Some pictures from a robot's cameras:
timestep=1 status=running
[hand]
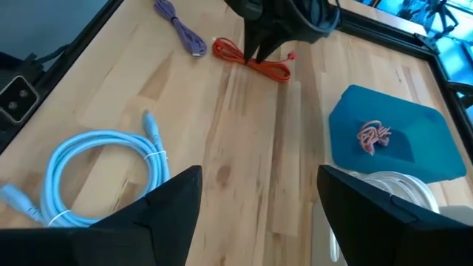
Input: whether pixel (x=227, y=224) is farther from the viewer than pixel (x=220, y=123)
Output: no
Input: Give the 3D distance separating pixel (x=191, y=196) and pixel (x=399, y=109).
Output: roughly 17.1 inches
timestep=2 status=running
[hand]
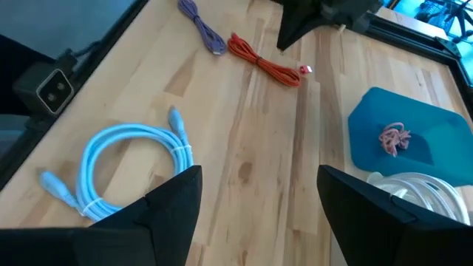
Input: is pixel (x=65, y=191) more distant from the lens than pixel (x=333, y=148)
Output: no
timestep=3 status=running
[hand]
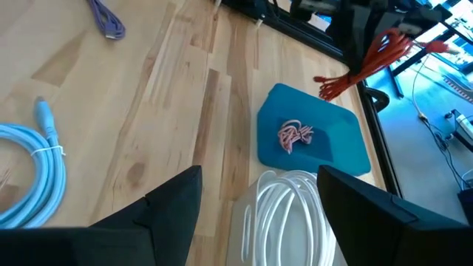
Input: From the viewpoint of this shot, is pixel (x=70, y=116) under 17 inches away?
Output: yes
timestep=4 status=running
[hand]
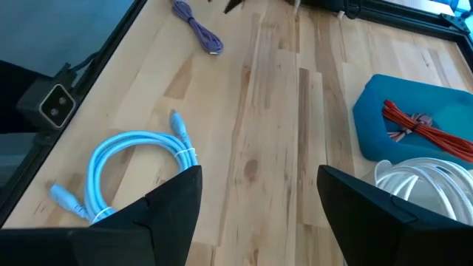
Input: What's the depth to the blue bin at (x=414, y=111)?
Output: roughly 16.5 inches
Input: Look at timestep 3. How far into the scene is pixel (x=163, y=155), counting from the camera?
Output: roughly 12.3 inches
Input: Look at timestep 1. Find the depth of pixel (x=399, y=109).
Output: roughly 15.9 inches
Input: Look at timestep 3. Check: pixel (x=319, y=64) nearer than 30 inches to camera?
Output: yes
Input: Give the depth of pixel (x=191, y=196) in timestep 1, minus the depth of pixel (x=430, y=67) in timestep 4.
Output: -16.9 inches
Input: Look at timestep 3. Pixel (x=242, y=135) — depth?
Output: roughly 15.3 inches
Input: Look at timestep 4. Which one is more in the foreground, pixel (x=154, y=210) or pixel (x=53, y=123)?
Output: pixel (x=154, y=210)
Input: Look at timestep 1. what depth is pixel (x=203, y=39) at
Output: roughly 17.4 inches
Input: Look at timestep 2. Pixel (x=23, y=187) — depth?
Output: roughly 9.9 inches
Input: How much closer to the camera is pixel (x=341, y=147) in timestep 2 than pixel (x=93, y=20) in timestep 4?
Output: 44.0 inches
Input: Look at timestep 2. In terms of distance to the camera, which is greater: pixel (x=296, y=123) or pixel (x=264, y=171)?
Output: pixel (x=296, y=123)
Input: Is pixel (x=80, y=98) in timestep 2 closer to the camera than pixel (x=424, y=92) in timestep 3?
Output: yes
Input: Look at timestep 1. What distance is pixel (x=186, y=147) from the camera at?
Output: roughly 12.8 inches
